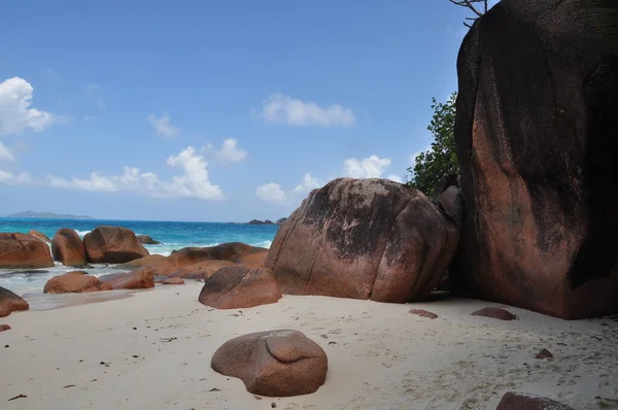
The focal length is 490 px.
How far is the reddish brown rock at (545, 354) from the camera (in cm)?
480.9
